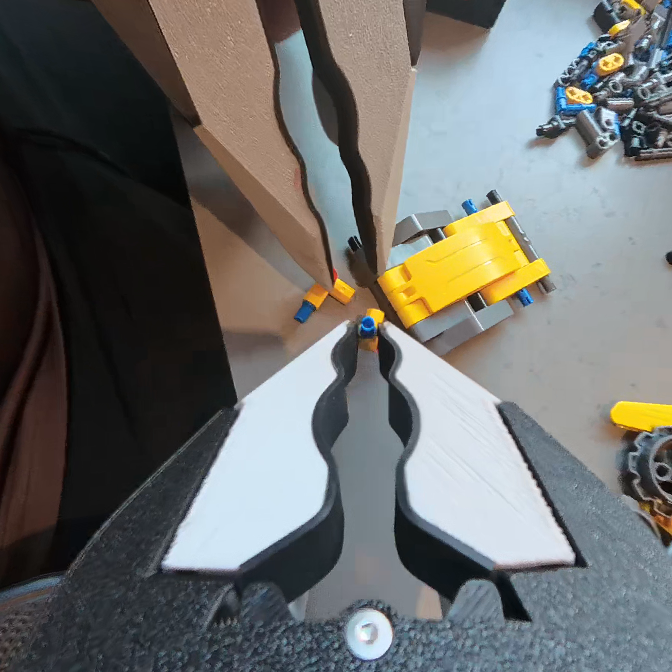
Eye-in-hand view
- which farther the blue pin at pixel (303, 314) vs point (564, 276): point (564, 276)
- which farther point (16, 389) vs point (11, 12): point (11, 12)
- which farther point (13, 483) vs point (201, 29): point (13, 483)
- point (510, 522) depth value (cm): 6.5
- point (307, 473) observed depth (cm): 7.7
- distance between point (11, 12) and point (13, 483) (cm): 31.0
- true distance point (510, 522) to the blue pin at pixel (303, 314) (cm): 11.8
